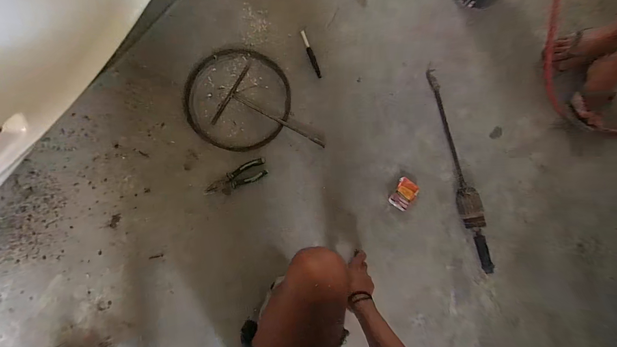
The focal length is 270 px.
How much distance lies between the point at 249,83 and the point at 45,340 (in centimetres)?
80.1

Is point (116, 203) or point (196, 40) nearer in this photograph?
point (116, 203)

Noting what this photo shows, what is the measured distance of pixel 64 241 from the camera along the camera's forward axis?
685mm

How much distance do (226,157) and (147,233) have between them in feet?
0.904

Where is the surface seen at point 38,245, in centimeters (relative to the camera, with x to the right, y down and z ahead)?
(-66.7, 17.7, 67.7)

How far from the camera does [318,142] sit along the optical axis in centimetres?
76.7

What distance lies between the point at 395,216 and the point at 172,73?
719 mm

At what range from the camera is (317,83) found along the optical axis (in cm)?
79.0

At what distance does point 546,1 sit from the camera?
2.407ft

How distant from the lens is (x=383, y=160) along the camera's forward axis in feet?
2.501

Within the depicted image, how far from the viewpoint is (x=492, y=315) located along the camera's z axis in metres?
0.733

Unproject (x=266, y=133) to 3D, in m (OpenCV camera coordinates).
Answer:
(-0.116, -0.112, 0.758)

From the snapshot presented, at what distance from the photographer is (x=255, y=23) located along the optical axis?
0.810 metres

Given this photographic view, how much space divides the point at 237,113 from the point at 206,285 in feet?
1.517

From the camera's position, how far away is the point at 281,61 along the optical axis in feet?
2.611

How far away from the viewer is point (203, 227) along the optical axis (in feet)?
2.288

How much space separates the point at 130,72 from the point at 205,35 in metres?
0.223

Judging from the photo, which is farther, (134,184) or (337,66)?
(337,66)

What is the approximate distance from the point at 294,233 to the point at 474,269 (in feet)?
1.628

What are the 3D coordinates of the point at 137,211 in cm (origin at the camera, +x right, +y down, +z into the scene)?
(-43.3, 9.6, 69.6)
